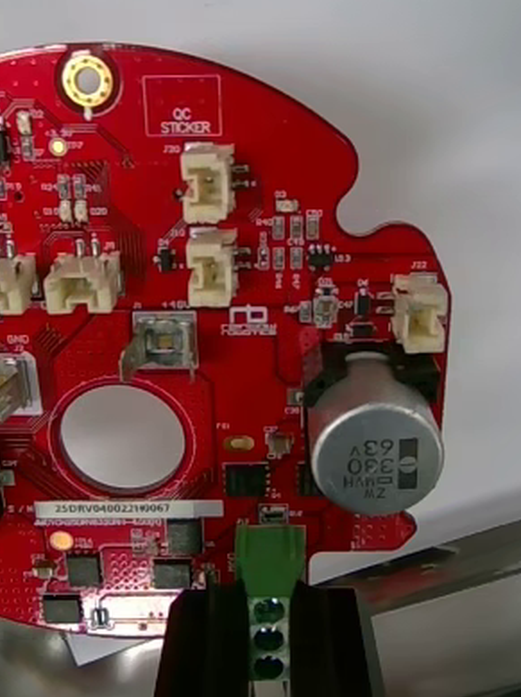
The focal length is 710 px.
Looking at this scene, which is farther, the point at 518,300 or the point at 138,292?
the point at 518,300

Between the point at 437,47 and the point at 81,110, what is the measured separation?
63 millimetres

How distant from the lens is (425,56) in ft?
0.373

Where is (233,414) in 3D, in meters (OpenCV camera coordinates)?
(-0.004, 0.009, 0.104)

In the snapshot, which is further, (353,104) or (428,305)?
(353,104)

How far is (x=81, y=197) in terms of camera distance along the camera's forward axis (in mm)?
90

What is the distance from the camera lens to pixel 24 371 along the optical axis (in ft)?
0.330

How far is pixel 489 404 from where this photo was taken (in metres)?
0.149

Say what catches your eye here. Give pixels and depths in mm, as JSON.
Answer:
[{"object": "round red circuit board", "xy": [145, 332], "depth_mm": 98}]

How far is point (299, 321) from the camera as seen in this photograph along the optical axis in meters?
0.098

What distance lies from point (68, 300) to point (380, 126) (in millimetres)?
62

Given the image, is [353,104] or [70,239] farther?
[353,104]

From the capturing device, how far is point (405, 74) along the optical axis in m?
0.115

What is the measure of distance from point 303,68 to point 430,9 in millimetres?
23

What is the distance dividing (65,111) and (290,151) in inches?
1.13

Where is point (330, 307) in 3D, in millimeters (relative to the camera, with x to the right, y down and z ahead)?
(10, -6, 97)

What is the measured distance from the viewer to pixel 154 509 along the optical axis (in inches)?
4.39

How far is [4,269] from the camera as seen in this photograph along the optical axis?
92 mm
